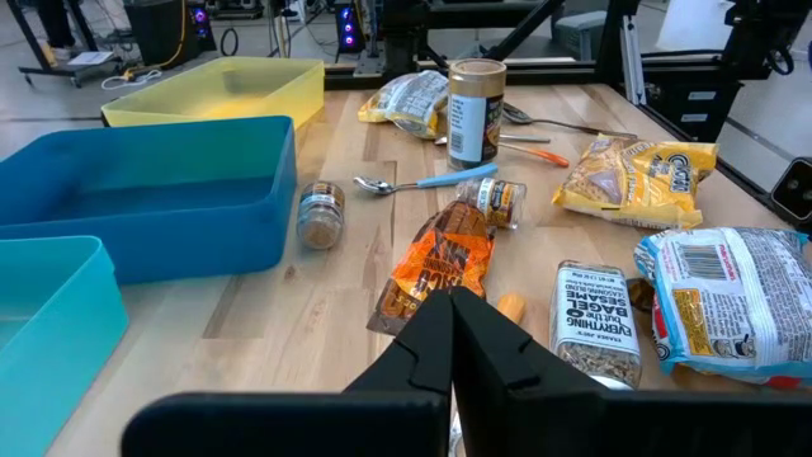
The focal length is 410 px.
| further back: the orange snack bag at (438, 259) or the bagel-seasoning jar at (596, 323) | the orange snack bag |
| true width of the tall spice jar at (476, 112) | 56mm |
| the tall spice jar at (476, 112) max extent | 112mm |
